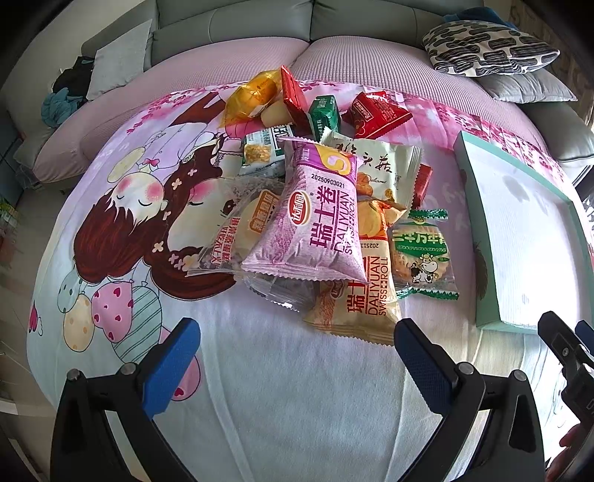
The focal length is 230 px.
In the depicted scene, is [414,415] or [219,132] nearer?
[414,415]

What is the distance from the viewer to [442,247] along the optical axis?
148 mm

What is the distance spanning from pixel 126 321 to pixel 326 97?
316 mm

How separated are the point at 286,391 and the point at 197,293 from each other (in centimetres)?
10.0

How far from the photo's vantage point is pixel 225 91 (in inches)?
12.13

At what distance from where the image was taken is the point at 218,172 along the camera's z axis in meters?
0.22

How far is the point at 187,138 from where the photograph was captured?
0.796 ft

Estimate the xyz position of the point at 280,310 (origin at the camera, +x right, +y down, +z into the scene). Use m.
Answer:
(-0.011, 0.039, 0.159)

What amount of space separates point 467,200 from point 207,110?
0.36m

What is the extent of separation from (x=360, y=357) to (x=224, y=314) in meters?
0.10

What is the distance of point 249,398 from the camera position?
13.2 cm

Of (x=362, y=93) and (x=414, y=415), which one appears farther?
(x=362, y=93)

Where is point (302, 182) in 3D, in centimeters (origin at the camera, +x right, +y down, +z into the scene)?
(0.3, -3.8, 11.7)

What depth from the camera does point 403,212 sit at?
0.15 meters

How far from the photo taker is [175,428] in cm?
11.9

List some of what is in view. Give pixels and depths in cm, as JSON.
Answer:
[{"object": "orange bag", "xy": [252, 96], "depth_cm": 21.6}, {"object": "purple Swiss roll bag", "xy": [312, 215], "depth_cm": 11.2}, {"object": "green-edged cracker pack", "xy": [423, 255], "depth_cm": 14.8}, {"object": "yellow Swiss roll bag", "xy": [362, 296], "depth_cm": 12.6}, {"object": "green packet", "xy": [325, 115], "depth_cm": 18.8}]

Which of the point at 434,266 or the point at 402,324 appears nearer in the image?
the point at 402,324

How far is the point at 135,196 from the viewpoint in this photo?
21.1 cm
